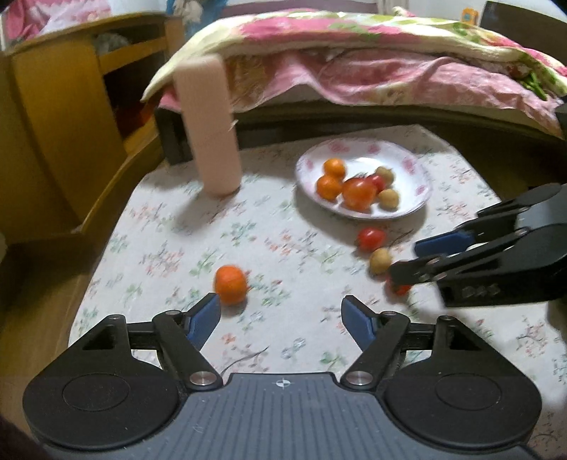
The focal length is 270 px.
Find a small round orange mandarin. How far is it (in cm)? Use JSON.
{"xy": [231, 288], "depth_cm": 22.7}
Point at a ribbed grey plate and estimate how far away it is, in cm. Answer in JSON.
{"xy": [262, 415], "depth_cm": 4.6}
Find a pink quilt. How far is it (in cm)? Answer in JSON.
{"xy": [355, 77], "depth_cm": 33.9}
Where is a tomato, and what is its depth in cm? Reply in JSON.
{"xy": [371, 238], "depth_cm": 26.7}
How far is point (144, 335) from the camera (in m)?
0.08
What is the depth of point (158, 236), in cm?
31.2
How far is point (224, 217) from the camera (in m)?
0.33
